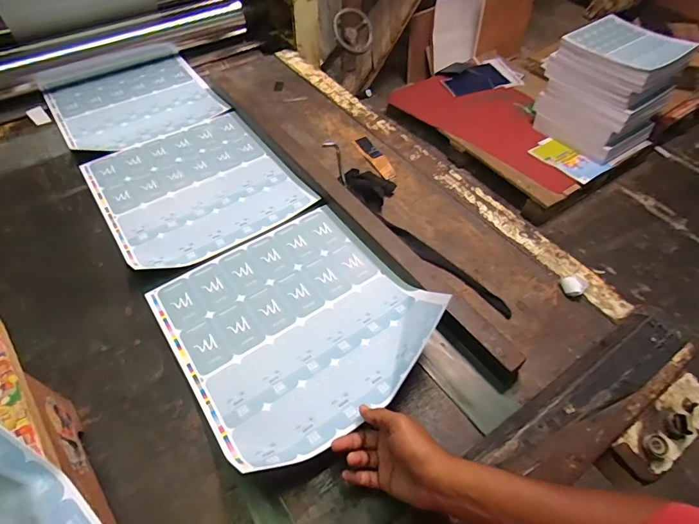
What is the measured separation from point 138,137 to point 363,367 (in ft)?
2.506

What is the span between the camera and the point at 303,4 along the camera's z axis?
1.176 metres

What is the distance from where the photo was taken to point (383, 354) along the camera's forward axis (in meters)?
0.602

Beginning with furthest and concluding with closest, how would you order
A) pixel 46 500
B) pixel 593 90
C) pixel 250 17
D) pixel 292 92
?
pixel 593 90 > pixel 250 17 > pixel 292 92 > pixel 46 500

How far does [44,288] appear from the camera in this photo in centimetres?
71.3

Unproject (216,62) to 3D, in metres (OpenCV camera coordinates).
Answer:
(-0.379, -0.570, 1.210)

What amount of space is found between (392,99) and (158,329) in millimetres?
2181

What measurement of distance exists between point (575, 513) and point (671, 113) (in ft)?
8.250

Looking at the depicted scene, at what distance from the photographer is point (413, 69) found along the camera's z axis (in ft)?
8.695

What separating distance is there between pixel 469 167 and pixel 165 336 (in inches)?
69.92

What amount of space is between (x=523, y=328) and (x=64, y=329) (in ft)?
2.377

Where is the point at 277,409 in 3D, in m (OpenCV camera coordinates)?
(-0.096, 0.195, 0.561)

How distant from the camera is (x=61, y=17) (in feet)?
3.411

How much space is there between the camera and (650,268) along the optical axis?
174.7 centimetres

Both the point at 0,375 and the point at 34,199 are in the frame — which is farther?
the point at 34,199

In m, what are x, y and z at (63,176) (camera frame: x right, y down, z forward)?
(-0.595, -0.177, 0.881)

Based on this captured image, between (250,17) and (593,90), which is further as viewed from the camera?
(593,90)

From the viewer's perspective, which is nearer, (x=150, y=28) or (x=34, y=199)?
(x=34, y=199)

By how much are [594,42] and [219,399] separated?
7.829ft

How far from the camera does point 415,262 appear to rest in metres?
0.695

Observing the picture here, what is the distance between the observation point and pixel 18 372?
49.4cm

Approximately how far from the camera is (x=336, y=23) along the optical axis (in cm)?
118.1

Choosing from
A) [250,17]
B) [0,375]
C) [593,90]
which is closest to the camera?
[0,375]
